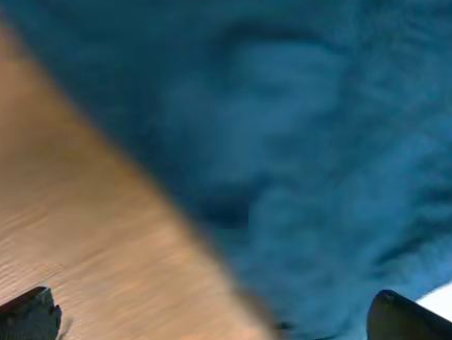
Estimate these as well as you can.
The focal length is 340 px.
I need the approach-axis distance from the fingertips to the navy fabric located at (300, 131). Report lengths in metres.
0.086 m.
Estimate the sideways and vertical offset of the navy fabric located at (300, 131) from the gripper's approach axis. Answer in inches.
Right 1.6 in, up 1.0 in.
